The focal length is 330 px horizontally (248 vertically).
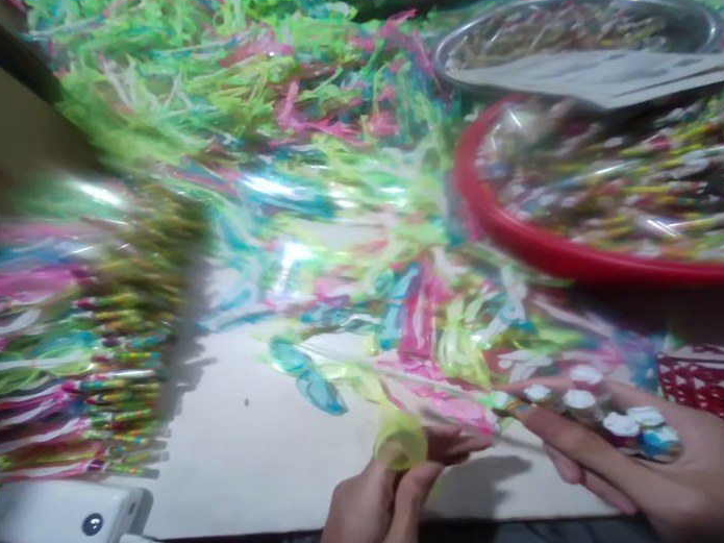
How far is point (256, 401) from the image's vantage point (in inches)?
13.22

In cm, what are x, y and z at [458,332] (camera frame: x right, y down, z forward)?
(9.1, 7.9, 30.8)

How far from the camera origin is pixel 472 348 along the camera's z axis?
29.6cm

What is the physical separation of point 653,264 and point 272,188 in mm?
458

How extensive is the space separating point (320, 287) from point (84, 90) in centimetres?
61.1

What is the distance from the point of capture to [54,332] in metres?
0.341

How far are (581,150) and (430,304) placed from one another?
246 mm

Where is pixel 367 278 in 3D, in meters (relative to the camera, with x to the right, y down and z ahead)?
(0.005, 0.011, 0.348)

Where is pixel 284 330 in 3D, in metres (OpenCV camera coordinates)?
(-0.091, 0.092, 0.372)

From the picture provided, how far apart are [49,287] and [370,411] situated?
37.5 cm

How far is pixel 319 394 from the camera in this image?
0.324 metres

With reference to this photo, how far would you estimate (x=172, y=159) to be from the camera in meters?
0.566

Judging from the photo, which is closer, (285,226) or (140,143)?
(285,226)

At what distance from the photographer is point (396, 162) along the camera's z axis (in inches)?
18.74

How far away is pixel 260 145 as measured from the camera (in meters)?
0.570

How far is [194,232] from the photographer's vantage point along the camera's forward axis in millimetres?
509

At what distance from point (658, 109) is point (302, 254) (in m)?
0.405

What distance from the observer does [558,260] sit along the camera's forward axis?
0.270 m

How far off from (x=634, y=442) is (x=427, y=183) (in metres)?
0.396
